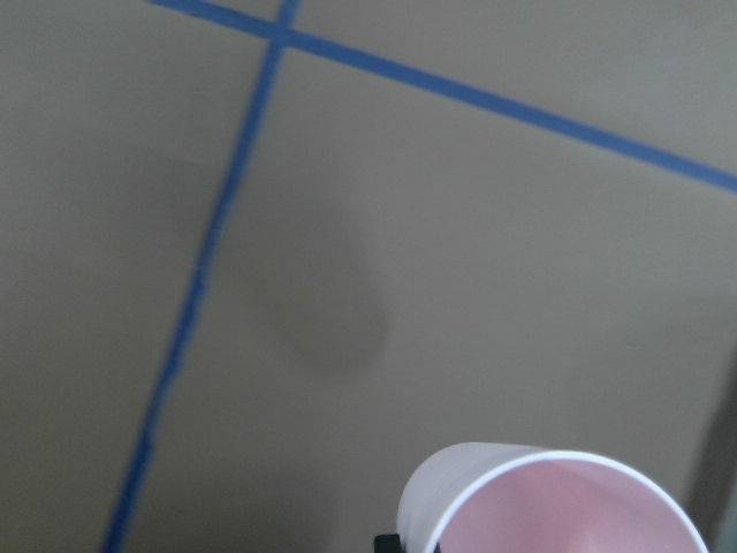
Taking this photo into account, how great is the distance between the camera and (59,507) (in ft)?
0.97

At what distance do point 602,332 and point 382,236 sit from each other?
0.14 metres

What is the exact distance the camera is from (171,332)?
0.30 meters

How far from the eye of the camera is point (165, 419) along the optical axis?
0.30m

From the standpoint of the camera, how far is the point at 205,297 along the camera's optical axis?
30.1 centimetres

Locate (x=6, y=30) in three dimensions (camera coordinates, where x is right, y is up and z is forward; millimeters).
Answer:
(-197, 136, 289)

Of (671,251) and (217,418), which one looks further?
(671,251)

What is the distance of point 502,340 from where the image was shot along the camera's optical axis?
31.6 cm

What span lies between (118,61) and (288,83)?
9.4 cm

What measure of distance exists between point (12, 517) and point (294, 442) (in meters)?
0.16

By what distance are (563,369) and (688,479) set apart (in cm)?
10.6

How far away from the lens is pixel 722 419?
1.078 feet

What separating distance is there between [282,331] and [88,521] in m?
0.15

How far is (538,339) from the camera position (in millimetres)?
318

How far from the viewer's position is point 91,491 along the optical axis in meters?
0.30

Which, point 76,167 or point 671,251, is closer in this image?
point 76,167

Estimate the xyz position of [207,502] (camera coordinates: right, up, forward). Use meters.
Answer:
(-0.091, -0.127, 0.303)

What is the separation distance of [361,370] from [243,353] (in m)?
0.07

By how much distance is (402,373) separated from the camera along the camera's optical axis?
312 millimetres

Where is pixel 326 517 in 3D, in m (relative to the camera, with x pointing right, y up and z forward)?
(-0.025, -0.138, 0.309)
